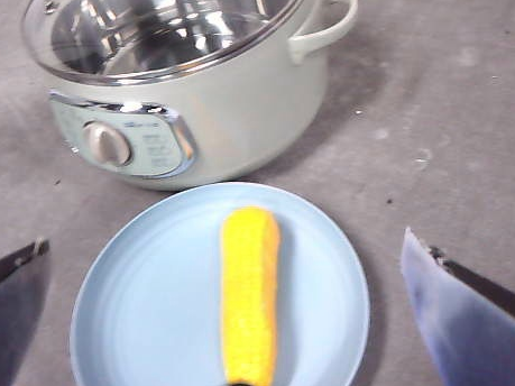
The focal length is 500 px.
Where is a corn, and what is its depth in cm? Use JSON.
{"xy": [249, 232], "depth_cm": 35.3}
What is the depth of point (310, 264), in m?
0.360
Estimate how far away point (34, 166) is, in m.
0.496
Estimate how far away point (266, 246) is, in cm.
34.9
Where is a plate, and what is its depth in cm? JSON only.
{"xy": [147, 365], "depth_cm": 33.6}
